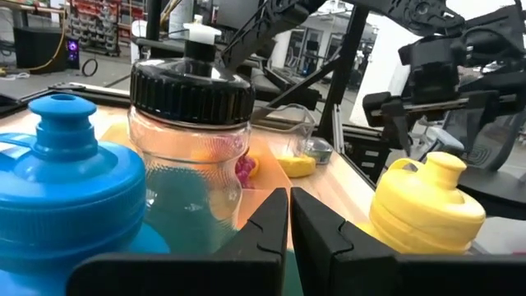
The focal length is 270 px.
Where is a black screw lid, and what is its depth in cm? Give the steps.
Pixel: (186, 90)
Edges: (130, 82), (254, 98)
Apparent size = sqrt((254 - 130)^2 + (98 - 82)^2) = 125 px
True size: about 6.2 cm
Depth = focal length * true size / apparent size = 270 * 6.2 / 125 = 13.4 cm
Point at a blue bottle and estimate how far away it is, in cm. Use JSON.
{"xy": [74, 187], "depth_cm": 8.0}
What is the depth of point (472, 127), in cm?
32.6
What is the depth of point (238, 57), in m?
0.621
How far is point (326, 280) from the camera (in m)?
0.065
